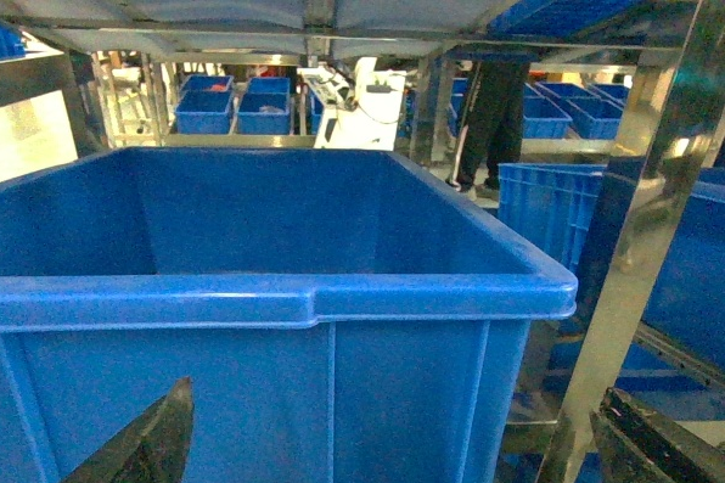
Within 2 cm, is the end effector aimed at the blue bin seen at [344, 315]? (Y/N)
Answer: N
